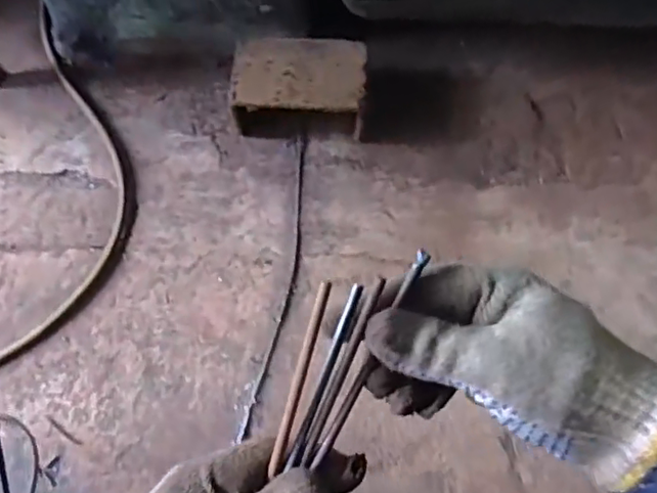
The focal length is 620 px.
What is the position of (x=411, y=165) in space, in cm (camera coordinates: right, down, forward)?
(19.7, -19.2, 145.8)

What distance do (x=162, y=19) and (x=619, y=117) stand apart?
1.14m

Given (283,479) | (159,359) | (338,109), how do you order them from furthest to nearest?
(338,109)
(159,359)
(283,479)

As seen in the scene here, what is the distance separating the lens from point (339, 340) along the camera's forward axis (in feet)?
0.94

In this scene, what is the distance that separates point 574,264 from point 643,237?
6.91 inches

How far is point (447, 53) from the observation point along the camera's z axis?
4.947ft

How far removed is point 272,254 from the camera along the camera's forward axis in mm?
1361

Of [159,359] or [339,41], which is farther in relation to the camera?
[339,41]

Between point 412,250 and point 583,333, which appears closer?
point 583,333

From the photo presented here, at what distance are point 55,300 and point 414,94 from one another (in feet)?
3.09

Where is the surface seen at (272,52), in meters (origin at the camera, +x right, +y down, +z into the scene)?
(-0.129, -0.448, 1.427)

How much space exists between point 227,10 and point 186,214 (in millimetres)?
530

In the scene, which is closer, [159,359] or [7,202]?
[159,359]

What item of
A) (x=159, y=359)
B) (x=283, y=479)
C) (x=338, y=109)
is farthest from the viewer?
(x=338, y=109)

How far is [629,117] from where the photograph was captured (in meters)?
1.45

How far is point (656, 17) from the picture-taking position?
1438mm

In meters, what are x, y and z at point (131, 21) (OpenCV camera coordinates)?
(-0.496, -0.565, 1.555)

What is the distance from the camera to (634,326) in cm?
126.9

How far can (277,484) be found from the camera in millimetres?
286

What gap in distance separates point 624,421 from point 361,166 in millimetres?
1219

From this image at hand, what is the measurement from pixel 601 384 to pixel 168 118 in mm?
1412

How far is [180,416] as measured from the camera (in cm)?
124.3

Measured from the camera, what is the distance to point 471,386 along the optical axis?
26.6 cm
